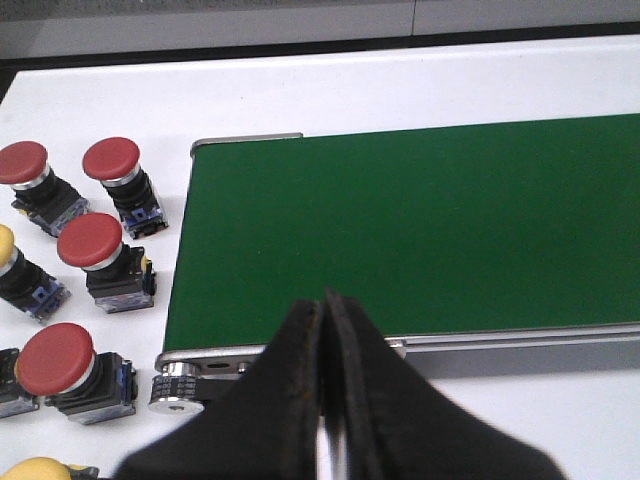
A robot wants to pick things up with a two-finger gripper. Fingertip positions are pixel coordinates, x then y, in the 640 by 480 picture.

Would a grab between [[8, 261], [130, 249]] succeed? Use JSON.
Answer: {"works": false, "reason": "finger_hits_object"}

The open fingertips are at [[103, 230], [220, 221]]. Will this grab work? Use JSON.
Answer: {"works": false, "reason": "finger_hits_object"}

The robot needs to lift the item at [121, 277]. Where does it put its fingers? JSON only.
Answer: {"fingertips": [[65, 292], [148, 234]]}

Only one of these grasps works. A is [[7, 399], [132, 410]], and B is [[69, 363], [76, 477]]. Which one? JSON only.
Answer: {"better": "A", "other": "finger_hits_object"}

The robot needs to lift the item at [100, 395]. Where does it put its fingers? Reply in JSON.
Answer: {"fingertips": [[72, 315], [76, 449]]}

